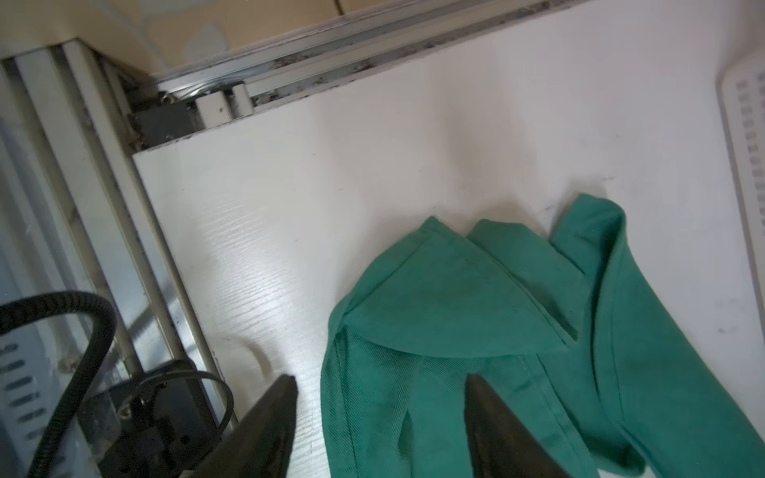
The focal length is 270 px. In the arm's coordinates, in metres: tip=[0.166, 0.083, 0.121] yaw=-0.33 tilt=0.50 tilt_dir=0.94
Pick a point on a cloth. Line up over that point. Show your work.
Cloth: at (455, 310)
Spot straight below the gripper: (357, 318)
Gap right in the picture: about 0.069 m
Gap up in the picture: about 0.003 m
Picture right, in the arm's axes = (cos(yaw), sin(yaw)) = (cos(-0.33), sin(-0.33)) = (0.946, -0.324)
Picture up, in the arm's axes = (-sin(yaw), cos(yaw)) = (0.324, 0.946)
Move = gap right * picture right + gap up * picture up = 0.069 * (0.946, -0.324) + 0.003 * (0.324, 0.946) = (0.066, -0.020) m
New position = tip + move = (0.166, 0.083) + (0.066, -0.020) = (0.232, 0.063) m
Distance to move = sqrt(0.066^2 + (-0.020)^2) = 0.069 m
Lined up before the move (within 0.02 m)? 0.069 >= 0.02, so no
